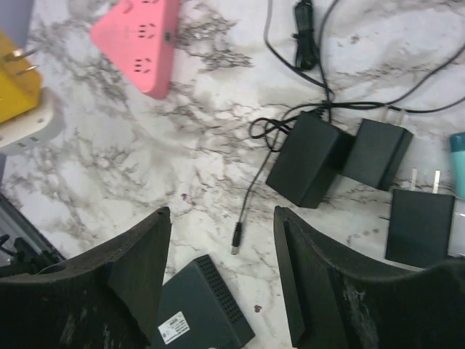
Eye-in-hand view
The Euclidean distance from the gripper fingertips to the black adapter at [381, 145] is 14 cm.
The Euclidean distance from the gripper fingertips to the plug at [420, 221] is 13 cm.
